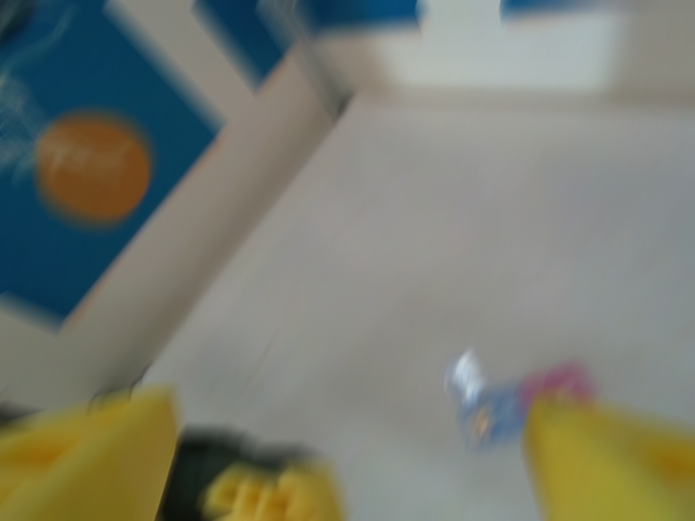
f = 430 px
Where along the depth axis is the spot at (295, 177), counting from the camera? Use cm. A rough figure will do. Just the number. 80
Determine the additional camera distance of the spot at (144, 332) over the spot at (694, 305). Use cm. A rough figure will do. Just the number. 37
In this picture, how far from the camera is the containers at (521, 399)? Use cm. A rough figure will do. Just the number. 39
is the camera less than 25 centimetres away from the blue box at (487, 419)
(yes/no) No.
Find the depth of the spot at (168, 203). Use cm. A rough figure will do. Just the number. 72
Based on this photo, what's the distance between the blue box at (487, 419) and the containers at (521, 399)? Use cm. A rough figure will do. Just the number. 4
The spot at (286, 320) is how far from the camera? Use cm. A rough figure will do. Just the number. 61
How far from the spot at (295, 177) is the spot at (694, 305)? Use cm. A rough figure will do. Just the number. 62
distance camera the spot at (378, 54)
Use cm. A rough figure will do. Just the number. 74
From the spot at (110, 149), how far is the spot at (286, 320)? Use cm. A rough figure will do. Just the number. 37
